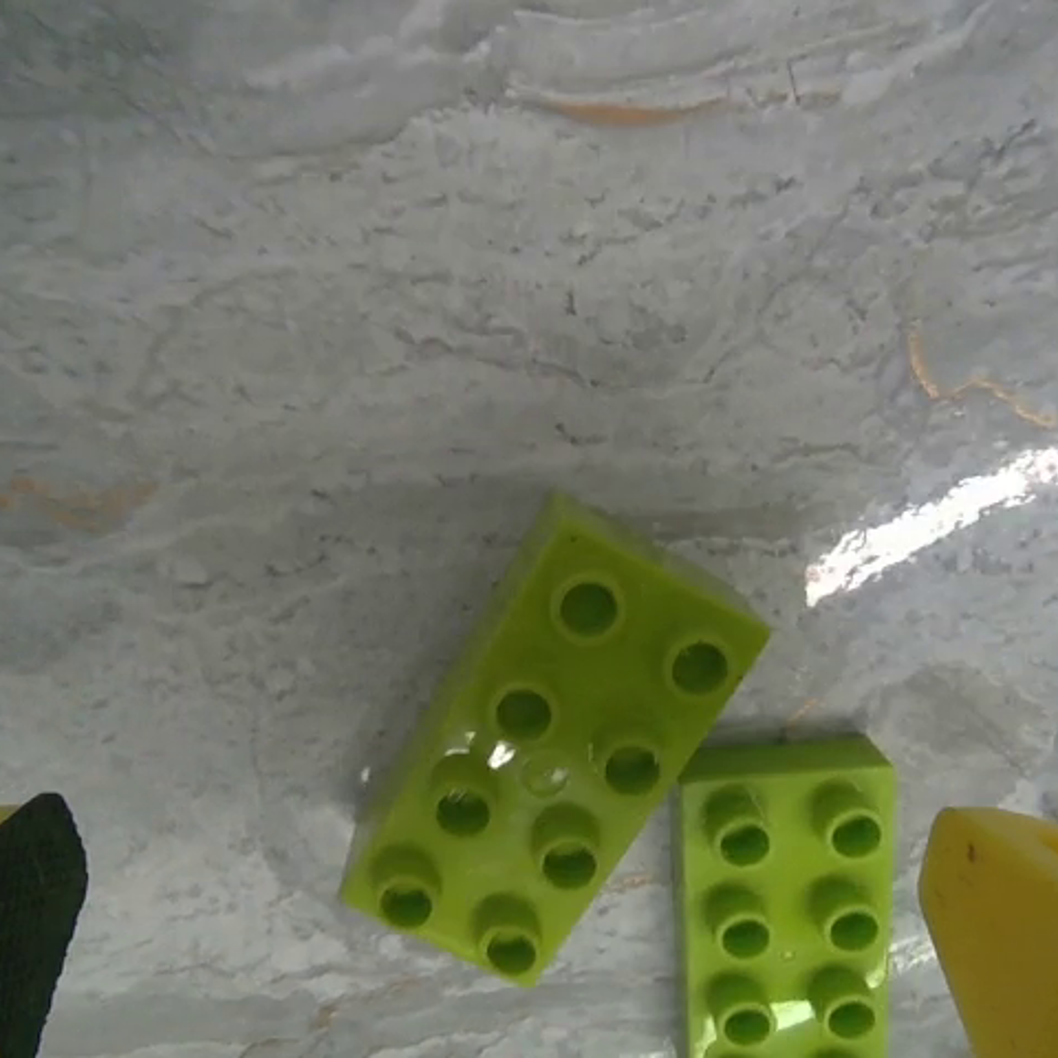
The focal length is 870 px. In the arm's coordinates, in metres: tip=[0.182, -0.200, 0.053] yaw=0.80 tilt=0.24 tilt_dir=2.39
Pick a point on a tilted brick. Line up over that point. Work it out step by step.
Tilted brick: at (558, 739)
Spot straight below the gripper: (493, 762)
Offset right in the image ≈ 0.009 m
Offset up in the image ≈ 0.002 m
Image right, in the arm's axes = (cos(yaw), sin(yaw)) = (cos(0.80), sin(0.80)) = (0.697, 0.717)
Image up, in the arm's axes = (-sin(yaw), cos(yaw)) = (-0.717, 0.697)
Move = offset right × image right + offset up × image up = 0.009 × (0.697, 0.717) + 0.002 × (-0.717, 0.697) = (0.005, 0.008) m
Target = tip + move = (0.182, -0.200) + (0.005, 0.008) = (0.187, -0.192) m
Length of the move = √(0.005² + 0.008²) = 0.009 m
Lined up already (within 0.02 m)? 0.009 < 0.02, so yes
